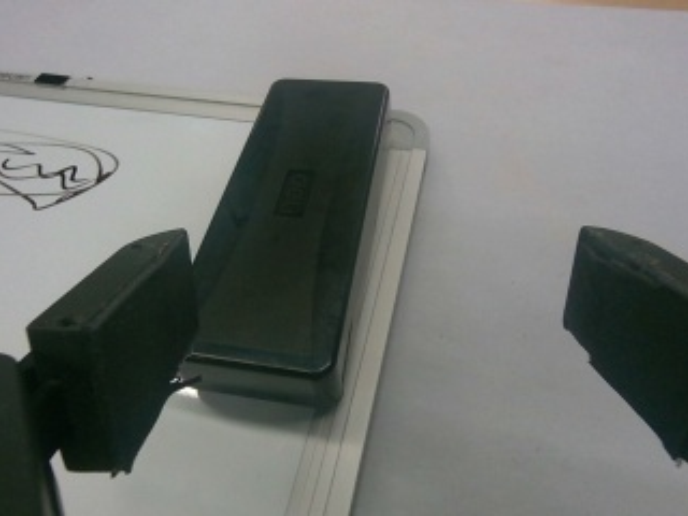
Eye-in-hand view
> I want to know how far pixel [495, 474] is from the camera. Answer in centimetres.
13.7 centimetres
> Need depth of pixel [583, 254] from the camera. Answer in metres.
0.090 metres
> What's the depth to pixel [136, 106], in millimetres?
240 millimetres
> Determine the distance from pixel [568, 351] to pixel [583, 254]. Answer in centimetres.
8.2 centimetres
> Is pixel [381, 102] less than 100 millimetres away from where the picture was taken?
No
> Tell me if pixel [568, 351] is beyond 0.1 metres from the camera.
Yes
